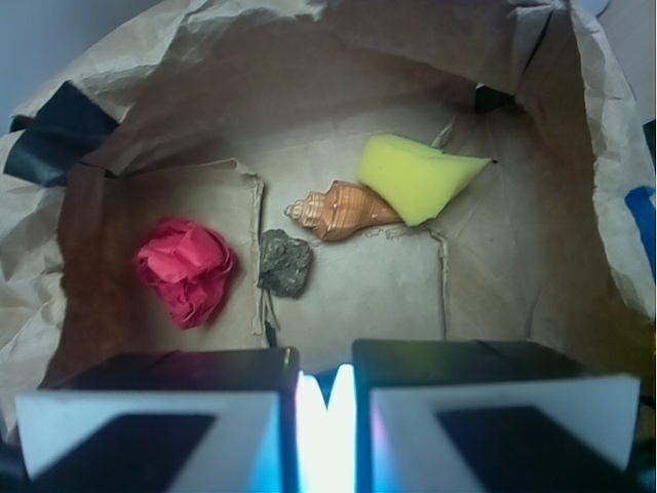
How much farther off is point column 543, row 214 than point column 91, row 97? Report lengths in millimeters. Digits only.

76

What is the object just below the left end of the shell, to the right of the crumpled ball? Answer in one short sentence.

It is a rough, dark grey lump that looks like a rock.

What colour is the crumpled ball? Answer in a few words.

Pinkish red

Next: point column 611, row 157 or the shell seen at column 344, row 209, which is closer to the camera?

point column 611, row 157

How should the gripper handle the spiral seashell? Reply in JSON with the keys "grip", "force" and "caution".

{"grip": "close the jaws across the widest part of the body", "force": "gentle but firm", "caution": "avoid squeezing the pointed tip or thin edges, which could chip"}

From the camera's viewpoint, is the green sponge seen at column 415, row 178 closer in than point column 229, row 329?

yes

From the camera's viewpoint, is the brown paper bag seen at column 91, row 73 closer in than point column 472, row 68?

yes

